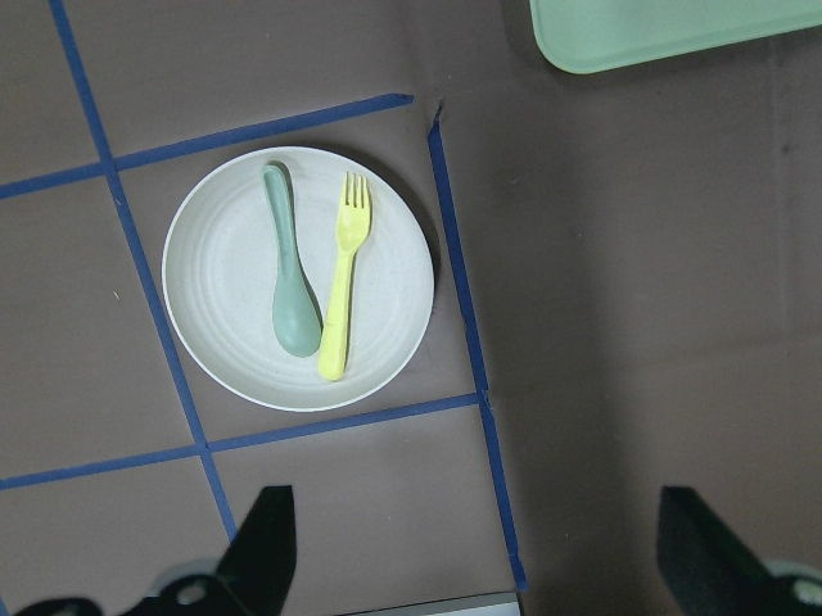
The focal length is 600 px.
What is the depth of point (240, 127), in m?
0.440
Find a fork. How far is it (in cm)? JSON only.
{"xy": [355, 199], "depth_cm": 44.3}
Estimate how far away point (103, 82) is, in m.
0.431
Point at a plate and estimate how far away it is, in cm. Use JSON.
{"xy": [221, 240], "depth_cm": 46.0}
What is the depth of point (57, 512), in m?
0.537
